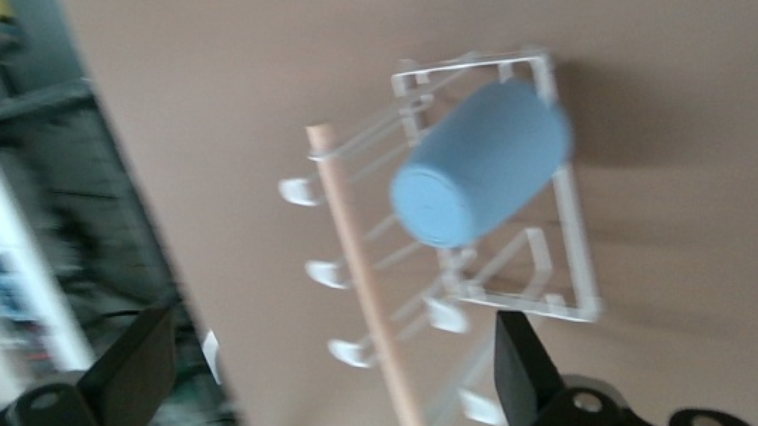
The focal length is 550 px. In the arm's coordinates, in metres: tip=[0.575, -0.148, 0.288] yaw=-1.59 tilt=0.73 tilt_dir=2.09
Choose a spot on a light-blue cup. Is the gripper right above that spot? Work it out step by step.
Light-blue cup: at (480, 165)
Where the gripper would land: (612, 79)
Gap right in the image ≈ -0.025 m
Gap up in the image ≈ -0.010 m
Image right, in the arm's axes = (cos(yaw), sin(yaw)) = (cos(-1.59), sin(-1.59)) = (-0.019, -1.000)
Image up, in the arm's axes = (-sin(yaw), cos(yaw)) = (1.000, -0.019)
Move = gap right · image right + gap up · image up = -0.025 · (-0.019, -1.000) + (-0.010) · (1.000, -0.019) = (-0.010, 0.025) m
Target = tip + move = (0.575, -0.148) + (-0.010, 0.025) = (0.565, -0.123) m
Length of the move = √((-0.010)² + 0.025²) = 0.027 m
Lined up (within 0.02 m)? 0.027 ≥ 0.02, so no
